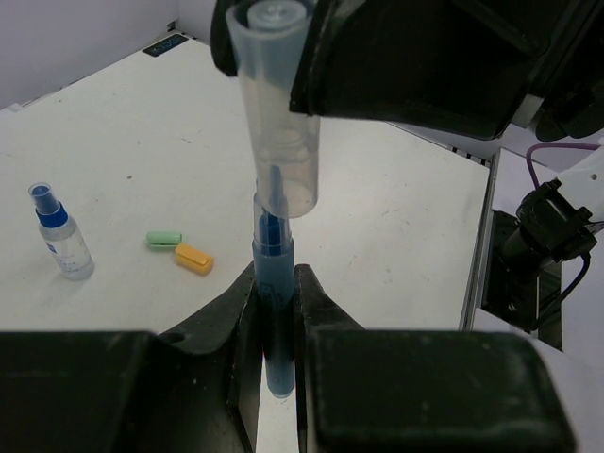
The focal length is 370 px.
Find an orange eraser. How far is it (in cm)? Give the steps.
Pixel: (192, 259)
Opposite edges: (174, 250), (211, 267)
Size in pixels = sqrt((211 - 174)^2 + (267 - 250)^2) = 41 px
True size ≈ 4.8 cm
Depth = focal length * true size / size in pixels = 370 * 4.8 / 41 = 43.3 cm
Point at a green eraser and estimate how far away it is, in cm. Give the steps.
Pixel: (158, 240)
Opposite edges: (146, 239), (181, 239)
Size in pixels = 181 - 146 = 35 px
True size ≈ 4.1 cm
Depth = focal length * true size / size in pixels = 370 * 4.1 / 35 = 43.3 cm
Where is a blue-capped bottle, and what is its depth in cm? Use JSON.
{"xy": [59, 230], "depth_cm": 34.7}
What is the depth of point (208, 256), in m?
0.440
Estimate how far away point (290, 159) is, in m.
0.065
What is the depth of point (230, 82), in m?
0.703
